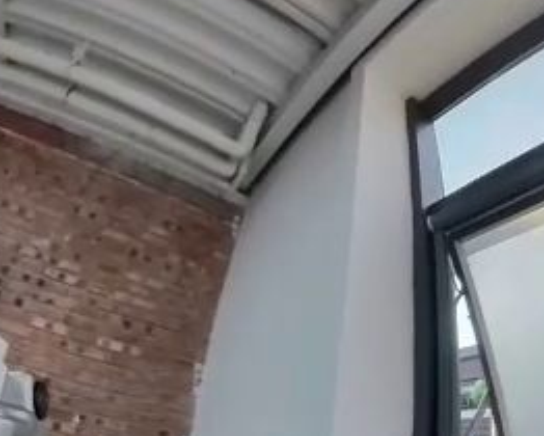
Operator: the depth at pixel (376, 102)? Use centimetres.
Robot: It's roughly 116 centimetres from the lens.
Operator: depth of pixel (302, 152)
Use centimetres.
Robot: Approximately 150 centimetres.
Operator: Answer this for the image: pixel (424, 318) closer to the camera than pixel (67, 183)? Answer yes or no.
Robot: Yes
Operator: Is the gap between the camera and pixel (96, 208) smaller than 90 centimetres? Answer yes or no.
Robot: No
Operator: How far from the camera would you say pixel (441, 291) is? Use centimetres.
Robot: I'd say 73 centimetres.
